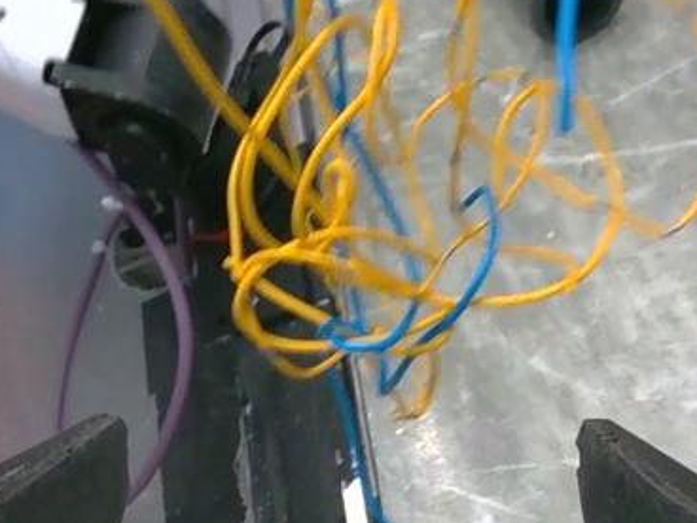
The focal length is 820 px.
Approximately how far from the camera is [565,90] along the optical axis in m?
0.451

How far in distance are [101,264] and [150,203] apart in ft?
0.344

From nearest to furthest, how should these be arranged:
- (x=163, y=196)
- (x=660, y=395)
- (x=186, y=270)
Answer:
(x=660, y=395)
(x=163, y=196)
(x=186, y=270)

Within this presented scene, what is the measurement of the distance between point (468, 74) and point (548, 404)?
0.672ft

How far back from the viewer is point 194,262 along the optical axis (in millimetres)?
504

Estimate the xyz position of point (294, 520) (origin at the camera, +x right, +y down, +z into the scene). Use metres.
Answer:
(-0.028, 0.133, 0.415)

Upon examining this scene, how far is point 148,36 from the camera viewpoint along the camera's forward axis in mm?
408

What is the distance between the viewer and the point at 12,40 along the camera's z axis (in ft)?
1.318

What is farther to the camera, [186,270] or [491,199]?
[186,270]

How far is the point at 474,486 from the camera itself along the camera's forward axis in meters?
0.383

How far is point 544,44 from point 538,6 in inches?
1.49

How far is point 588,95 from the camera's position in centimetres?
45.0

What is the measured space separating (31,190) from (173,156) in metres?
0.256

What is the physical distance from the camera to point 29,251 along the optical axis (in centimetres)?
60.0

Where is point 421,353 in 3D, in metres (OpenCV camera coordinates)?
(0.038, 0.048, 0.423)

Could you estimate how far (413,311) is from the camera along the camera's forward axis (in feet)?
1.408

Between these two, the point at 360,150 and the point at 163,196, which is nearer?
the point at 163,196

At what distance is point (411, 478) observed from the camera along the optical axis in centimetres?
39.8

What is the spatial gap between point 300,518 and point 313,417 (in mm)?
53

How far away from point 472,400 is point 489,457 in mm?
30

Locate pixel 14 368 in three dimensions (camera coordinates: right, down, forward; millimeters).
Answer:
(-224, 72, 555)

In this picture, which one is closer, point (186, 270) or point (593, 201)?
point (593, 201)

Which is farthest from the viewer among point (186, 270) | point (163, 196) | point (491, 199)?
point (186, 270)
